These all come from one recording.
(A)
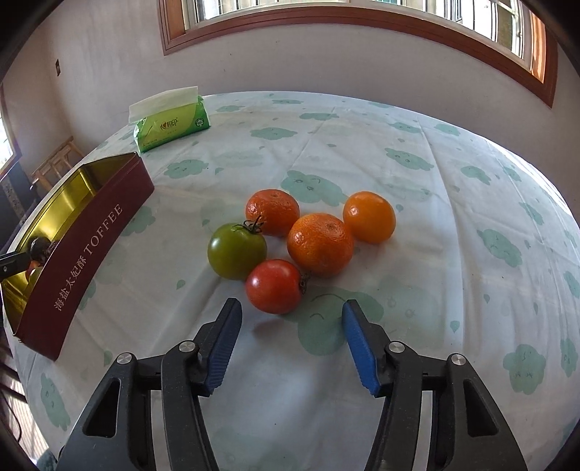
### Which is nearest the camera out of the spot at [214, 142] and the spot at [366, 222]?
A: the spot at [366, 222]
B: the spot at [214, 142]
A

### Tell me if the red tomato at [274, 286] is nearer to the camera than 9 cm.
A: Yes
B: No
B

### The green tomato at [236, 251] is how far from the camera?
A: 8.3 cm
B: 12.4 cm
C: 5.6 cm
B

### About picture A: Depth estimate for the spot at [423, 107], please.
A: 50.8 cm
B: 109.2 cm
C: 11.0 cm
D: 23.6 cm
A

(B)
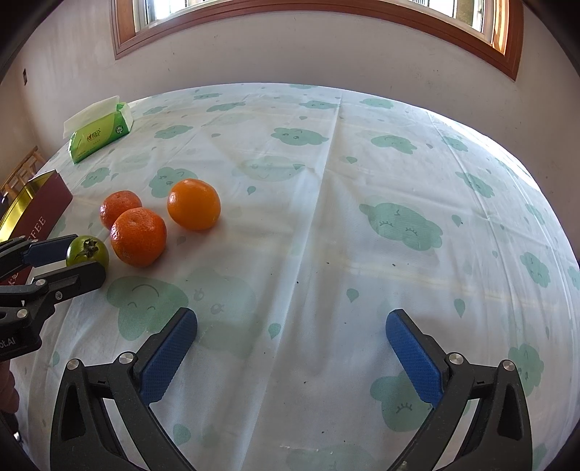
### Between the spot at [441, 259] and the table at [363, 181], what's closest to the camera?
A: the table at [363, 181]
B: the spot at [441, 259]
B

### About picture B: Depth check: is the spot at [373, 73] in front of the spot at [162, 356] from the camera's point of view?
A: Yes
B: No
B

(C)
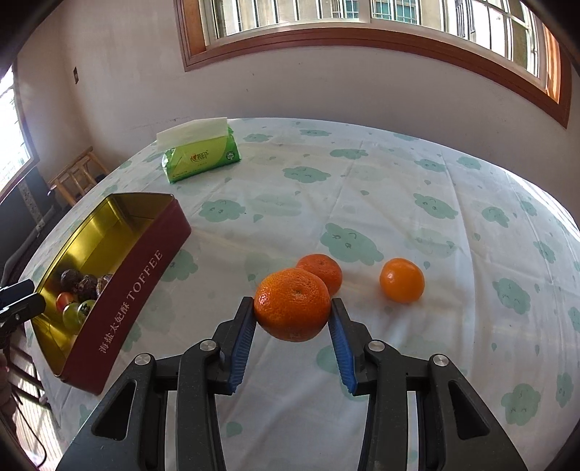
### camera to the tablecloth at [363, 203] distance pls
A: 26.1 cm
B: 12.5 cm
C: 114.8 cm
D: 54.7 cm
A

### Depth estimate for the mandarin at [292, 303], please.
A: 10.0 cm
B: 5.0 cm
A

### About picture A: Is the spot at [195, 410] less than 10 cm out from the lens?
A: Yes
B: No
A

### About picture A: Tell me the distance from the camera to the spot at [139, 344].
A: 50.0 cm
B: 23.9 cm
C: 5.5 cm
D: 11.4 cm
D

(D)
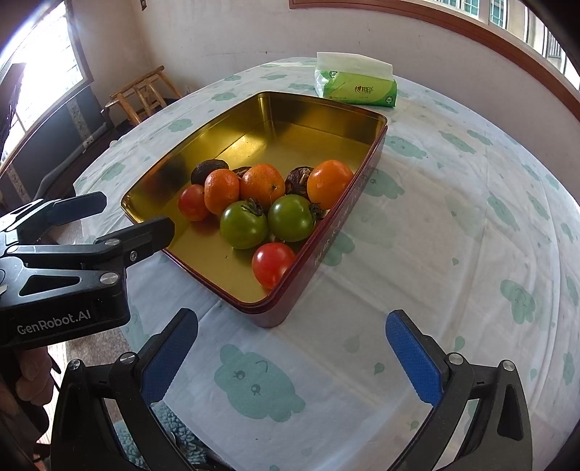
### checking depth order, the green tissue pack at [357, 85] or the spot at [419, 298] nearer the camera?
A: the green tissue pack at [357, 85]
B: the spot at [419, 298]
B

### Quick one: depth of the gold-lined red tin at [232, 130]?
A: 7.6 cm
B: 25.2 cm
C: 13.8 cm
B

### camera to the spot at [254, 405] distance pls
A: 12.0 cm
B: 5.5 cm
A

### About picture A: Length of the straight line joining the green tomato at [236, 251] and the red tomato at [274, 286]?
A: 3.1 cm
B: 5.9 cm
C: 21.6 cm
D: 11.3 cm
A

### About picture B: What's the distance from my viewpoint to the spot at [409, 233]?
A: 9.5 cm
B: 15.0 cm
B

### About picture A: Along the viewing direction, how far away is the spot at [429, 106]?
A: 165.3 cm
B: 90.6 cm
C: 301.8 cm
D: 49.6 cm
D

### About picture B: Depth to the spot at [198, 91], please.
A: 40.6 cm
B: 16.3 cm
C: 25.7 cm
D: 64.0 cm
A

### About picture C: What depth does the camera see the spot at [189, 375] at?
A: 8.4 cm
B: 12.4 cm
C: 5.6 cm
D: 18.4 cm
C

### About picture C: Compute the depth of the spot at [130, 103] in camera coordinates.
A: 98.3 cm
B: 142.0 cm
A

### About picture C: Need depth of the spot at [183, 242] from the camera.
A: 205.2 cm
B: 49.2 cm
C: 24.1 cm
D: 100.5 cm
C

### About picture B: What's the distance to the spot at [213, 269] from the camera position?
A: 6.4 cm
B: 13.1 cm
B

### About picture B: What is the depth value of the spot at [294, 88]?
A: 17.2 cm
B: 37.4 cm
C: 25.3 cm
B

